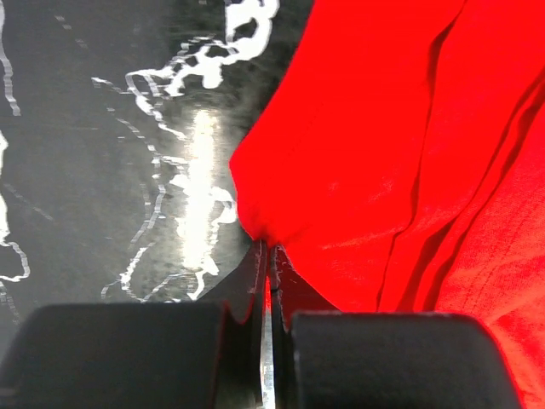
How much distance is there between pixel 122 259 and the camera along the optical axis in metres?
0.16

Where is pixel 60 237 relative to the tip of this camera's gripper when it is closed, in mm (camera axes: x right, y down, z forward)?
(-97, -6, 2)

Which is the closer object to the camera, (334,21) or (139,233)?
(334,21)

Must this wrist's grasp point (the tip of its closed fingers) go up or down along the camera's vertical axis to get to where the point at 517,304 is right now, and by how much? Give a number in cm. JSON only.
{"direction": "down", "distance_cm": 2.5}

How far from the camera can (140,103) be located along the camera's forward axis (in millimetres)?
128

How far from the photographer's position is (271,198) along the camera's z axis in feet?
0.45

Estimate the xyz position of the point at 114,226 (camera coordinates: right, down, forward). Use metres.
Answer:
(-0.072, 0.008, 0.149)

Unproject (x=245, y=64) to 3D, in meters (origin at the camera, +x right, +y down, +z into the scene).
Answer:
(-0.010, -0.053, 0.123)

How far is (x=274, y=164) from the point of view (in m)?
0.13

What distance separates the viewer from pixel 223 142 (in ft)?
0.44

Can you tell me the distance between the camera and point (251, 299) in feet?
0.27

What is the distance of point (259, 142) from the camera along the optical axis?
0.13 m

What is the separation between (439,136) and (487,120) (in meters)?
0.02

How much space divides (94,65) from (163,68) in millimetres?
26

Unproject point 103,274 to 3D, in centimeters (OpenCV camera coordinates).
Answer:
(-8.2, 3.2, 15.9)

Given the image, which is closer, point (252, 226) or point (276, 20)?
point (276, 20)

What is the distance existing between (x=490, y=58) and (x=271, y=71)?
78 millimetres

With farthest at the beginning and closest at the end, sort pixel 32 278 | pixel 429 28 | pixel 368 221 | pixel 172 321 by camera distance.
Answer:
pixel 32 278, pixel 368 221, pixel 429 28, pixel 172 321

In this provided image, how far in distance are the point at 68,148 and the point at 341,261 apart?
0.409ft

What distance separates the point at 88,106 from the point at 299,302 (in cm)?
11.2

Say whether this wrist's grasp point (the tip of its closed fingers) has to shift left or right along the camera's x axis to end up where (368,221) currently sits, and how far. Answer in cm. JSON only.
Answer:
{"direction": "right", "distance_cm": 4.2}

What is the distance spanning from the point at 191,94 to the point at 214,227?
0.06 m

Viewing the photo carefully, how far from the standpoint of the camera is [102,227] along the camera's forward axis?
0.490 ft

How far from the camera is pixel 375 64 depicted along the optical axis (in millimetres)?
119

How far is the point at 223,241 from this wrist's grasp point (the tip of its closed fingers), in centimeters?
2.1

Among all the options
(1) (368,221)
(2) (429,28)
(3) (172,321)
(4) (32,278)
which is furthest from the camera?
(4) (32,278)

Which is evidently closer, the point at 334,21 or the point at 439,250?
the point at 334,21
